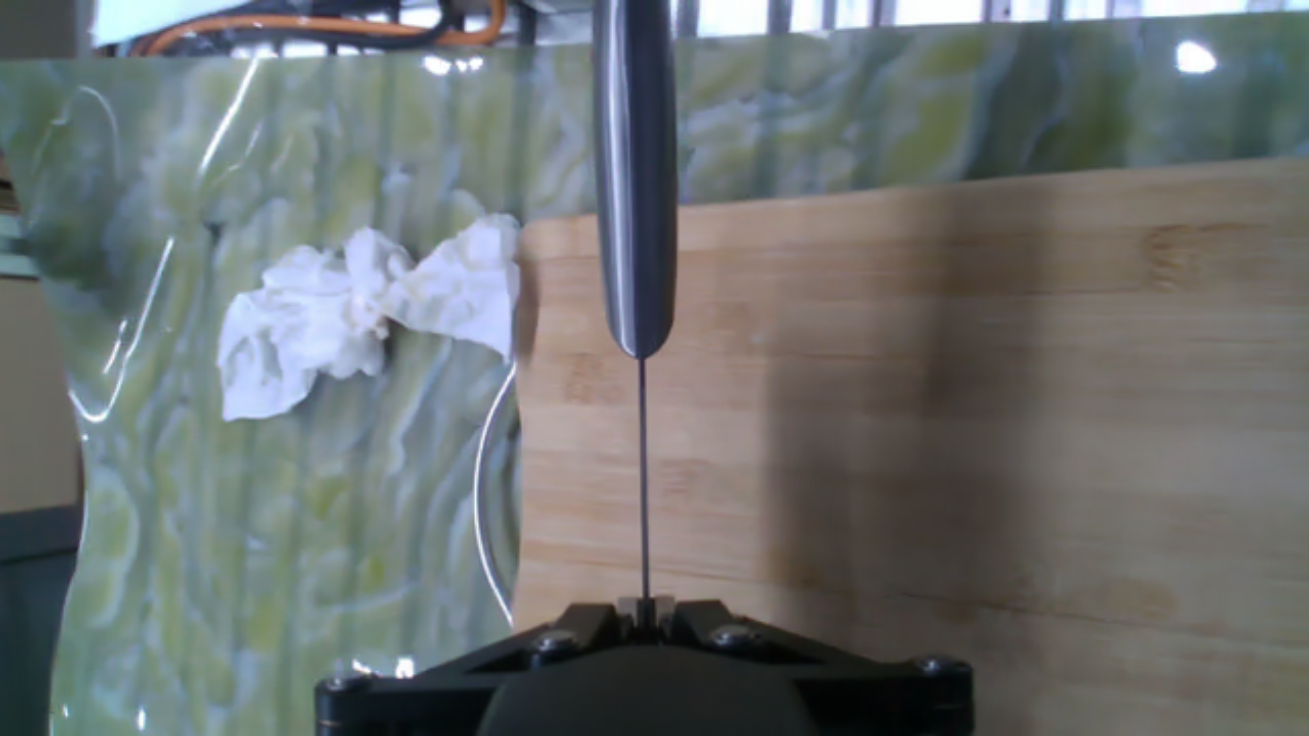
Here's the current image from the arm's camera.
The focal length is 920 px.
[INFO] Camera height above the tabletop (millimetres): 338
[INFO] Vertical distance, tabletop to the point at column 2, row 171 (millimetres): 66
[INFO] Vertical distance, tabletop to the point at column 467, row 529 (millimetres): 0
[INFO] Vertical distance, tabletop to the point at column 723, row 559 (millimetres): 20
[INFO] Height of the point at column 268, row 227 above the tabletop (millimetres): 0
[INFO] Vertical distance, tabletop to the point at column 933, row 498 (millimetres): 20
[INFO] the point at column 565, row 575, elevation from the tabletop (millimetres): 20
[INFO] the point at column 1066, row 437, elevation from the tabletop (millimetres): 20
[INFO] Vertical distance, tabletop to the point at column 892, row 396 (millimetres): 19
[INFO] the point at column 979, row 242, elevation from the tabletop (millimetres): 19
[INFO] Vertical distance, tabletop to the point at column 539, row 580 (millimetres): 20
